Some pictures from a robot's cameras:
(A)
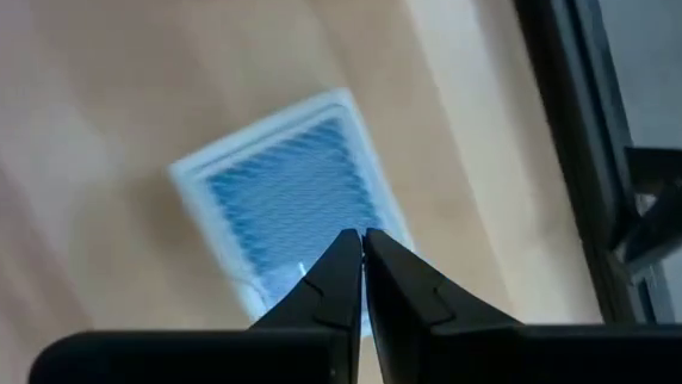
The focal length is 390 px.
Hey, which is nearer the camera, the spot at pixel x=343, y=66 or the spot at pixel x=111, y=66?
The spot at pixel x=111, y=66.
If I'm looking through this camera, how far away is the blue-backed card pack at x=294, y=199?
16.2 cm.
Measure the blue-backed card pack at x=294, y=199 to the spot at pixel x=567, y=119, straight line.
14.0 cm.
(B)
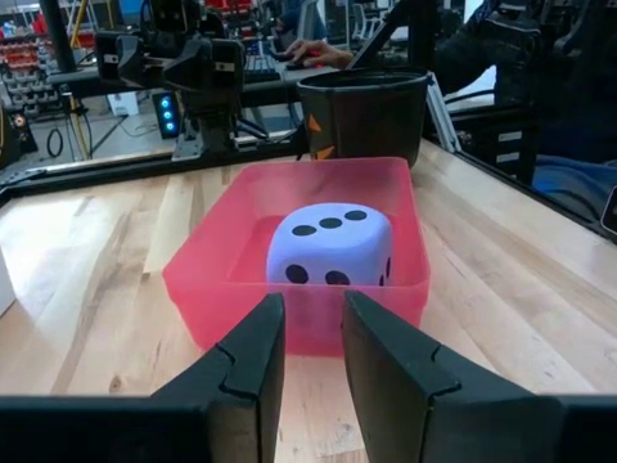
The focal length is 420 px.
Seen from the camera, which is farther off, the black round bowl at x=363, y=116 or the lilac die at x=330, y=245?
The black round bowl.
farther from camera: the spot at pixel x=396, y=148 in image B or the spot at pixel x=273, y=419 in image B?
The spot at pixel x=396, y=148 in image B.
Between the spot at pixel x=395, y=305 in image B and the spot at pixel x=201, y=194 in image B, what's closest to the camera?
The spot at pixel x=395, y=305 in image B.
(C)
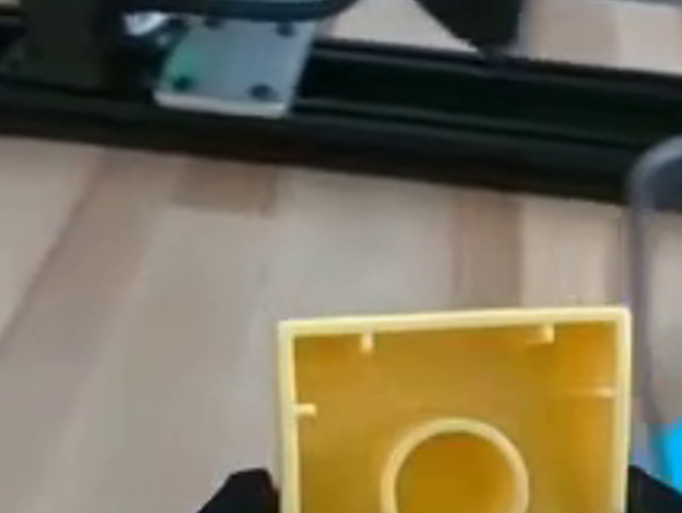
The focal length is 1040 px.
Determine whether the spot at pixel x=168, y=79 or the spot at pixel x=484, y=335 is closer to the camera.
The spot at pixel x=484, y=335.
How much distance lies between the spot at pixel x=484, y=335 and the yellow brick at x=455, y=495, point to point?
1.5 cm.
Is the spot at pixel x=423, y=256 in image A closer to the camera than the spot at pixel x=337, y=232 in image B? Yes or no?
Yes.
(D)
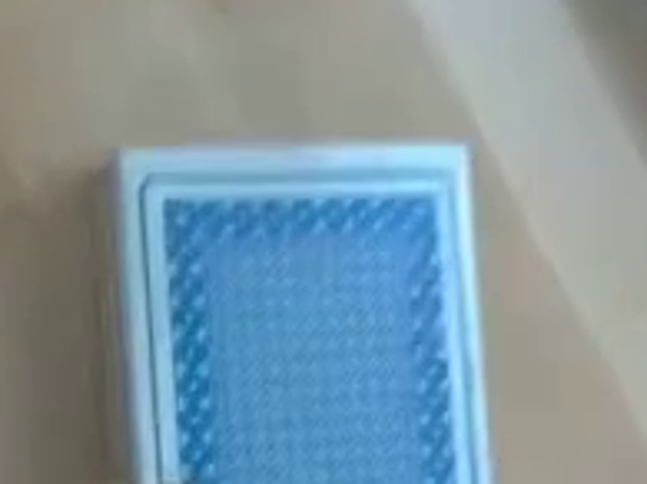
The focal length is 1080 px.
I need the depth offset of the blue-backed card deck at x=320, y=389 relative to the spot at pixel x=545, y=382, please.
-4.4 cm.
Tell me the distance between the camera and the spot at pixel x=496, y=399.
23.7 cm.
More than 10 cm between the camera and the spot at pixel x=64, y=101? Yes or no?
Yes.
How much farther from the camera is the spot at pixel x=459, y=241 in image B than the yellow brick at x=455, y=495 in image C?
34.5 cm.
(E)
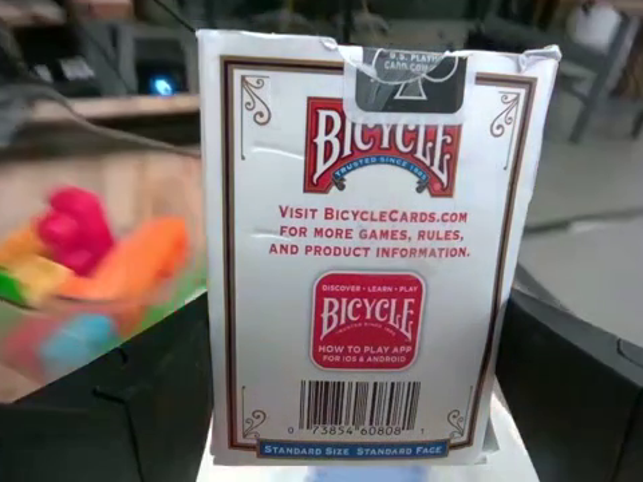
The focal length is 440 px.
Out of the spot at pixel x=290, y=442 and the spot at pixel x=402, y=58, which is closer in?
The spot at pixel x=402, y=58.
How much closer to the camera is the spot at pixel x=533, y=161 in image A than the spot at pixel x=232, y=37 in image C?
23.5 cm.
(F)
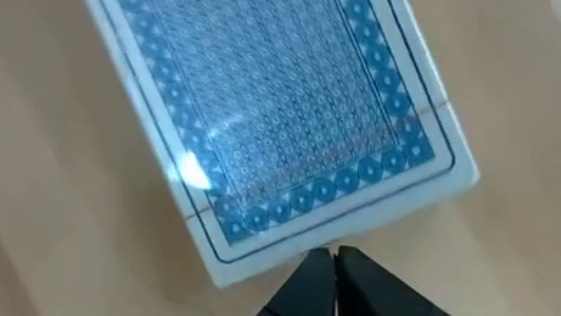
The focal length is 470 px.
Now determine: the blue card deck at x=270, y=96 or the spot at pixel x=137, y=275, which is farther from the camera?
The spot at pixel x=137, y=275.
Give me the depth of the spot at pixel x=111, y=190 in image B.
65.5 cm.
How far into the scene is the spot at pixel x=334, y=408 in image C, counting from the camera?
8.9 cm.
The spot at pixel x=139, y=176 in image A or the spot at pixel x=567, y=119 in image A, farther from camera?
The spot at pixel x=567, y=119 in image A.
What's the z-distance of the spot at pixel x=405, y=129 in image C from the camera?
40.7 cm.
